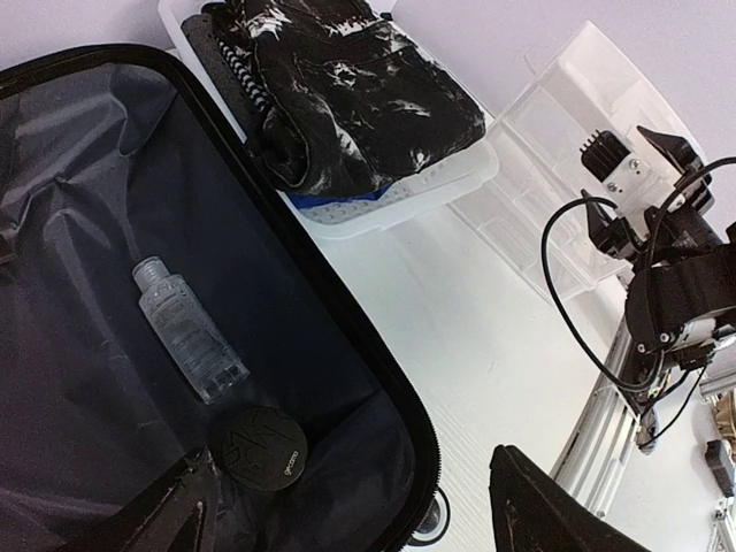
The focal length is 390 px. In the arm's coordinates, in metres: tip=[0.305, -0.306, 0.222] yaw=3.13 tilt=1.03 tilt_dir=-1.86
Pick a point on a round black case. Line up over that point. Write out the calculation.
Round black case: pixel (265, 447)
Spot straight below the gripper: (244, 467)
Gap right in the picture: about 0.013 m
Gap up in the picture: about 0.016 m
Picture right, in the arm's axes = (cos(yaw), sin(yaw)) = (cos(3.13), sin(3.13)) = (-1.000, 0.012)
Picture up, in the arm's axes = (-sin(yaw), cos(yaw)) = (-0.012, -1.000)
Move = gap right * picture right + gap up * picture up = 0.013 * (-1.000, 0.012) + 0.016 * (-0.012, -1.000) = (-0.013, -0.016) m
Goal = tip + move = (0.305, -0.306) + (-0.013, -0.016) = (0.292, -0.322) m
Length of the move = sqrt((-0.013)^2 + (-0.016)^2) = 0.021 m
Lined up already (within 0.02 m)? 0.021 >= 0.02, so no
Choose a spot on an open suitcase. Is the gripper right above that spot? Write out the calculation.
Open suitcase: pixel (81, 207)
Spot straight below the gripper: (244, 467)
Gap right in the picture: about -0.169 m
Gap up in the picture: about 0.177 m
Picture right, in the arm's axes = (cos(yaw), sin(yaw)) = (cos(3.13), sin(3.13)) = (-1.000, 0.012)
Picture up, in the arm's axes = (-sin(yaw), cos(yaw)) = (-0.012, -1.000)
Move = gap right * picture right + gap up * picture up = -0.169 * (-1.000, 0.012) + 0.177 * (-0.012, -1.000) = (0.167, -0.179) m
Goal = tip + move = (0.305, -0.306) + (0.167, -0.179) = (0.472, -0.485) m
Length of the move = sqrt(0.167^2 + (-0.179)^2) = 0.245 m
Lined up (within 0.02 m)? 0.245 >= 0.02, so no
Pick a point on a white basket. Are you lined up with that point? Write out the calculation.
White basket: pixel (386, 194)
Spot straight below the gripper: (244, 467)
Gap right in the picture: about 0.073 m
Gap up in the picture: about 0.201 m
Picture right, in the arm's axes = (cos(yaw), sin(yaw)) = (cos(3.13), sin(3.13)) = (-1.000, 0.012)
Picture up, in the arm's axes = (-sin(yaw), cos(yaw)) = (-0.012, -1.000)
Move = gap right * picture right + gap up * picture up = 0.073 * (-1.000, 0.012) + 0.201 * (-0.012, -1.000) = (-0.075, -0.200) m
Goal = tip + move = (0.305, -0.306) + (-0.075, -0.200) = (0.230, -0.506) m
Length of the move = sqrt((-0.075)^2 + (-0.200)^2) = 0.214 m
Lined up (within 0.02 m)? 0.214 >= 0.02, so no
